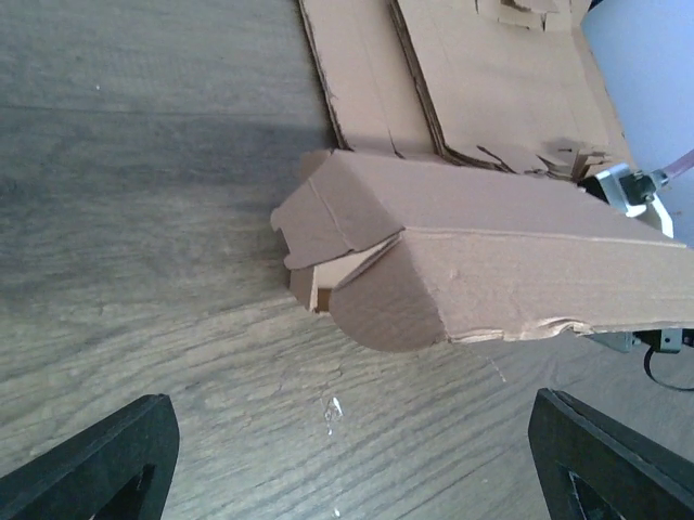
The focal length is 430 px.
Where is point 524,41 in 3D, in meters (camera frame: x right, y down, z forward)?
(0.223, -0.286, 0.542)

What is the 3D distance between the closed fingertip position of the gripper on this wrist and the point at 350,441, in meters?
0.20

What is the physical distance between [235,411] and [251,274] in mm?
84

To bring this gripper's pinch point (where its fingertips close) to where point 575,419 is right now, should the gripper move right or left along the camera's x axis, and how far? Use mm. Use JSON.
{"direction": "right", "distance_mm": 40}

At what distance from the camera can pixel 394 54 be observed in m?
0.41

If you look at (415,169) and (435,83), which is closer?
(415,169)

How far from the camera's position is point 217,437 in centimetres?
23.6

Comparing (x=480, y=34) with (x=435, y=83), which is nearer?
(x=435, y=83)

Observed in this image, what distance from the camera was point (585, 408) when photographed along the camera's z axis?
79mm

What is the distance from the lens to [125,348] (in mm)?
225

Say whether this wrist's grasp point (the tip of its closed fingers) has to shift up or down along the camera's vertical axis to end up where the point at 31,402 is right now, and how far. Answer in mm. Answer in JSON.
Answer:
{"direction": "down", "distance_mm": 31}

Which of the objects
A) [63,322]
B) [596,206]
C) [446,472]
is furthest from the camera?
[446,472]

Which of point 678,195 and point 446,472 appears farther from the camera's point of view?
point 678,195

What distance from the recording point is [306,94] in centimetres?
35.0

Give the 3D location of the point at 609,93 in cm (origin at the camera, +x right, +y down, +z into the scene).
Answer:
(43.9, -28.9, 71.4)

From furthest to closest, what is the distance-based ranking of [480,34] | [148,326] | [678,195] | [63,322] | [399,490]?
[678,195] → [480,34] → [399,490] → [148,326] → [63,322]

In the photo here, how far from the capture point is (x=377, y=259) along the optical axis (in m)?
0.17

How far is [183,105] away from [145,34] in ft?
0.19

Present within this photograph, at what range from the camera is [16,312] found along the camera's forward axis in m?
0.20

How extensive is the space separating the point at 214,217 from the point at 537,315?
203 mm

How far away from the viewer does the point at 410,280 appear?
0.15m

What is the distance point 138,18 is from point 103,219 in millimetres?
151

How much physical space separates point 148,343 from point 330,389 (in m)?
0.12

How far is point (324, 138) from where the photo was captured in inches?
13.62

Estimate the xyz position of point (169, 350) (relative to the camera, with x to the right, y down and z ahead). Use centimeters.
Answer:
(-10.2, 4.9, 23.7)

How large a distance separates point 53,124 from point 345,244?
19.1 centimetres

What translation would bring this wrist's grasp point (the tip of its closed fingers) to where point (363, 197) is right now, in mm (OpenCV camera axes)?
(5, -64, 94)
